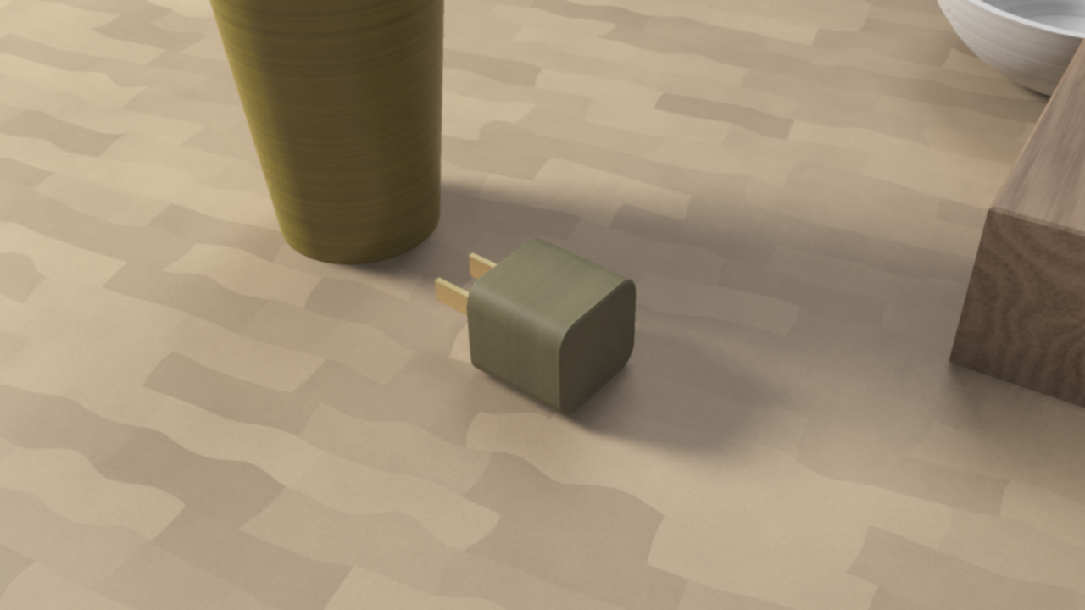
Question: Say the depth of the plug at [547, 322].
Answer: 265 millimetres

Question: Depth reading at pixel [984, 301]?
Answer: 276 millimetres

Question: Please give distance of pixel [323, 183] from the plug at [547, 322].
Answer: 80 millimetres

Question: What is the Euclidean distance between pixel [42, 49] and pixel [677, 511]?
Answer: 305 millimetres

Question: Need to know if pixel [42, 49] is further from the camera than pixel [987, 265].
Answer: yes

